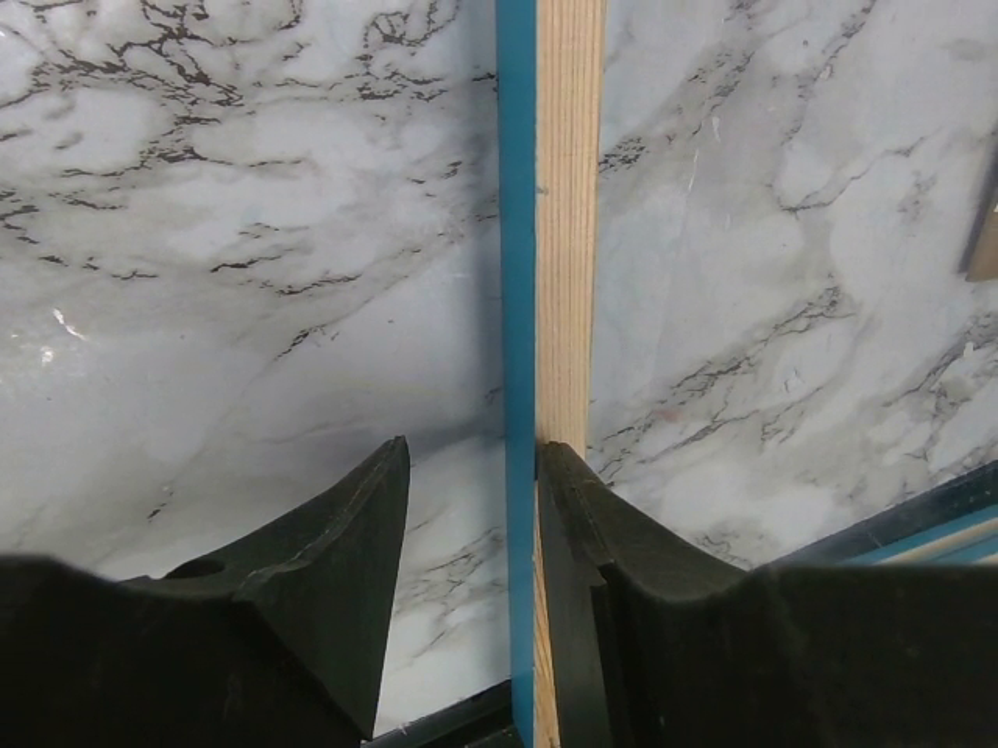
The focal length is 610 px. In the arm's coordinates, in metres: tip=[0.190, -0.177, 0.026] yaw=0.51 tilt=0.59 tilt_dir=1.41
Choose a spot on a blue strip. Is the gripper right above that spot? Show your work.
Blue strip: pixel (518, 365)
Going straight down, the gripper lands at: (455, 429)
Offset right in the picture ≈ 0.013 m
Offset up in the picture ≈ 0.021 m
Picture right, in the arm's axes = (cos(yaw), sin(yaw)) = (cos(0.51), sin(0.51)) = (0.873, 0.488)
Picture up, in the arm's axes = (-sin(yaw), cos(yaw)) = (-0.488, 0.873)
Move = offset right * picture right + offset up * picture up = 0.013 * (0.873, 0.488) + 0.021 * (-0.488, 0.873) = (0.001, 0.025) m
Target = tip + move = (0.190, -0.177) + (0.001, 0.025) = (0.191, -0.152) m
Distance to move = sqrt(0.001^2 + 0.025^2) = 0.025 m
Lined up (within 0.02 m)? 0.025 >= 0.02, so no
